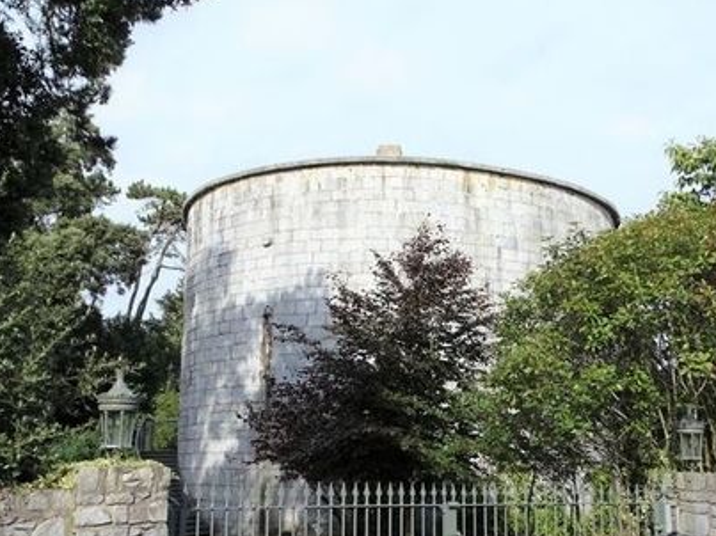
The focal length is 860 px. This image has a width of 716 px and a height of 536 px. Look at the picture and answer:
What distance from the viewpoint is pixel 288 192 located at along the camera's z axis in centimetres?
1632

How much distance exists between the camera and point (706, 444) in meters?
9.42

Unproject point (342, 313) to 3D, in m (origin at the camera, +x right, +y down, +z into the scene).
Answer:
(-0.22, 0.62, 11.79)

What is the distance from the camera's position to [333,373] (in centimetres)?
1159

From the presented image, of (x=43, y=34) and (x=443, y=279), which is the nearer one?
(x=43, y=34)

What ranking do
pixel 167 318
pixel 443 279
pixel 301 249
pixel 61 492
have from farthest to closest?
1. pixel 167 318
2. pixel 301 249
3. pixel 443 279
4. pixel 61 492

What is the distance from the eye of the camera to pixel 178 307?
36492 mm

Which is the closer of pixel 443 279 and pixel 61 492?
pixel 61 492

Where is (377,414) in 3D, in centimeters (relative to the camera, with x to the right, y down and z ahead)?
(26, 196, 1148)

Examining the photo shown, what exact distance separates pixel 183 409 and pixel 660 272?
37.4 feet

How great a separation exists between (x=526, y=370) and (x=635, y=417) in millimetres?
1273

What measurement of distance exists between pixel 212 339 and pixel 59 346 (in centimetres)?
932

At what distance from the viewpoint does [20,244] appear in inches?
270

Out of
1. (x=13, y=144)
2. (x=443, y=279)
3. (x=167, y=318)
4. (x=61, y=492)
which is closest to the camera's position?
(x=61, y=492)

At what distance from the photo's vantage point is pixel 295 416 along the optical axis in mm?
11613

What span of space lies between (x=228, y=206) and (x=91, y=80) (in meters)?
7.66

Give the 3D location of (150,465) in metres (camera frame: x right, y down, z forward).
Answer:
(-1.34, 1.28, 5.55)

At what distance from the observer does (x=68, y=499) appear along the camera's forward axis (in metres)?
5.42

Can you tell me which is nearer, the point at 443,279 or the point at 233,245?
the point at 443,279

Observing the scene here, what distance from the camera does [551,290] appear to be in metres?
9.71

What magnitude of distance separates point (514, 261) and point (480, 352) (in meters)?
4.86

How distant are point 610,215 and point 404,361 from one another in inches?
377

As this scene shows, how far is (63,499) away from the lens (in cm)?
542
